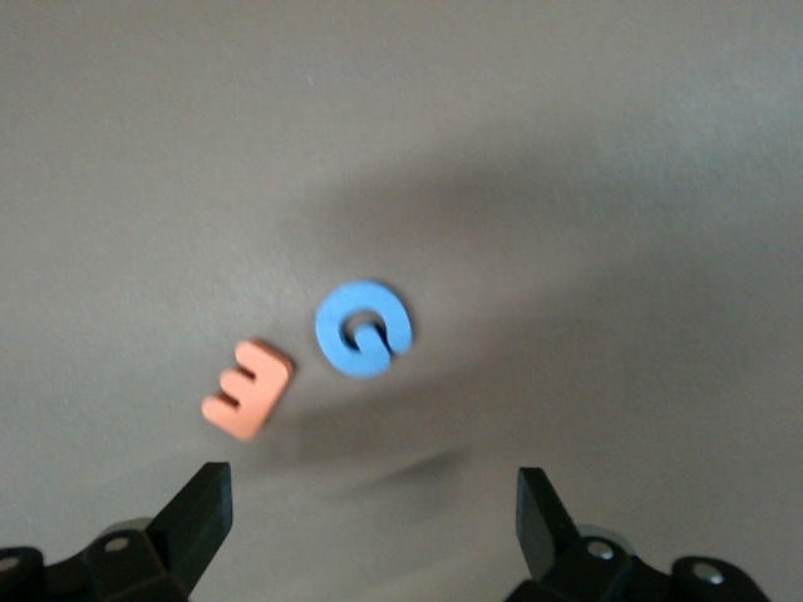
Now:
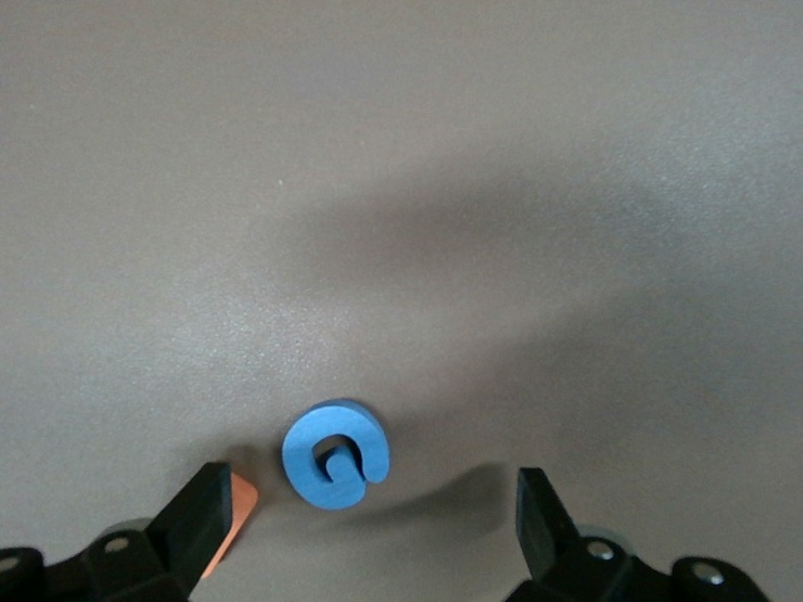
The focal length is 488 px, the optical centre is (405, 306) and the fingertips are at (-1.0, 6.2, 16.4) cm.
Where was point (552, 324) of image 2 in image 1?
[556, 293]
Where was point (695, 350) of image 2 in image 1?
[696, 311]
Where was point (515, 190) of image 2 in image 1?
[525, 165]
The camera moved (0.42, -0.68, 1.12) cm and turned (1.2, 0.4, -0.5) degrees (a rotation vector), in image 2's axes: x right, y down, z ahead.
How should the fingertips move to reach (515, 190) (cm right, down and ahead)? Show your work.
In image 1: (525, 165)
Lens distortion: small
Corrected for the turn = (525, 165) rotated by (-1.2, -0.4, 0.5) degrees = (522, 177)
Disparity in y = 177 - 190 = -13 px
Pixels from centre = 177 - 306 = -129 px
Depth = (focal length * move down - pixels from centre * move ahead) / disparity = (488 * (-0.68) - (-129) * 1.12) / (-13) = (-331.84 - (-144.48)) / (-13) = -187.36 / (-13) = 14.4 cm
Right of the camera = (x - centre x) * depth / focal length = (515 - 405) * 14.4 / 488 = 3.2 cm
Down from the camera = (y - centre y) * depth / focal length = (190 - 306) * 14.4 / 488 = -3.4 cm
From the fingertips = (right, down, depth) - fingertips = (3.2, -3.4, 14.4) - (-1.0, 6.2, 16.4) = (4.2, -9.6, -2.0) cm
Would closing now pinch that exact spot? no
